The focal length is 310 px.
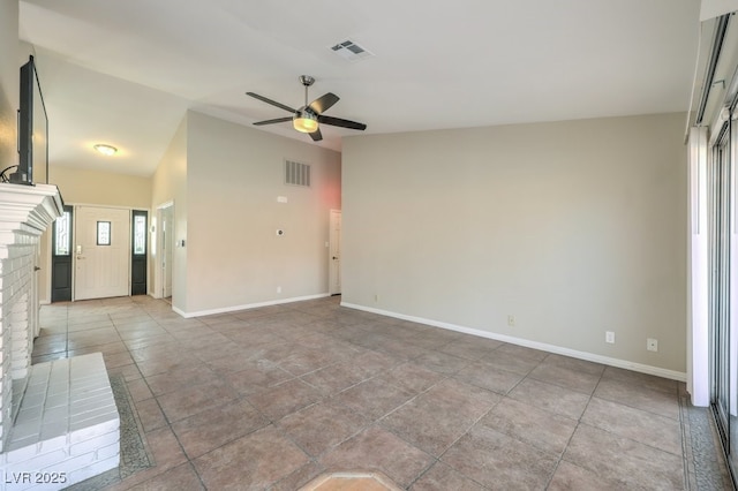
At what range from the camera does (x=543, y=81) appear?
10.1ft

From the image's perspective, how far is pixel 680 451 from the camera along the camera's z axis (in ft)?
6.97

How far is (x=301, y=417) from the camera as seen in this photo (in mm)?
2438

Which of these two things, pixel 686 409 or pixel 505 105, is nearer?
pixel 686 409

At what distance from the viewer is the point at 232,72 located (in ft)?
12.1

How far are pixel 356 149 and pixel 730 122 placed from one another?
15.9 ft

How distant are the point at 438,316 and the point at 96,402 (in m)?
4.10

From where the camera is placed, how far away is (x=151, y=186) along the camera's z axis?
25.7ft

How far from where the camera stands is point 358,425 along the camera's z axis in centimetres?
235

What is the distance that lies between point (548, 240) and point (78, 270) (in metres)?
9.17

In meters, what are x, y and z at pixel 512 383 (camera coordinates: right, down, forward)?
(1.42, 1.36, 3.10)

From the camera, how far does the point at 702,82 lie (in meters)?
2.08

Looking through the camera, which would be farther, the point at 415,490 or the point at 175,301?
the point at 175,301

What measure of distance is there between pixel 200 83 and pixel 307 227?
3.41m

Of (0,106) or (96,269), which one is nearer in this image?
(0,106)

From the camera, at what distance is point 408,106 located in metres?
4.17

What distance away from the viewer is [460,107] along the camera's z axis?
3.96 m

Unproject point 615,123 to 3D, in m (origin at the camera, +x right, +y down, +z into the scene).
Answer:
(2.79, -1.38, 3.55)

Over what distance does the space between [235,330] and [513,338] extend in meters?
3.94

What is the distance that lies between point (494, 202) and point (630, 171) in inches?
58.3

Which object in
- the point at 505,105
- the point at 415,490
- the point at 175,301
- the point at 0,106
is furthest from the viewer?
the point at 175,301

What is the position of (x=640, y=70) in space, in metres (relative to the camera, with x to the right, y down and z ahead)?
(2.34, -1.51, 2.71)

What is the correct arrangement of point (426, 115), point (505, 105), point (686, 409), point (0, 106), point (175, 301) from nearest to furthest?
point (0, 106) < point (686, 409) < point (505, 105) < point (426, 115) < point (175, 301)
